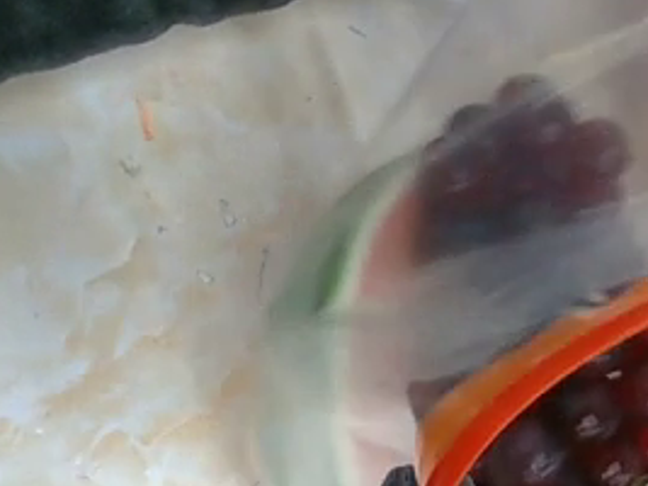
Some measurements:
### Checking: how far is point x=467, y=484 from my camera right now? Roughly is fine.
131 mm

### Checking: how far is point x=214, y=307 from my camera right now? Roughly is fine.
360 mm

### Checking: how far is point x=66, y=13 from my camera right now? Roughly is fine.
287 mm

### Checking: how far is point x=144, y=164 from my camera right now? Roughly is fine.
359 mm

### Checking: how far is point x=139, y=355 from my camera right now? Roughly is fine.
350 mm

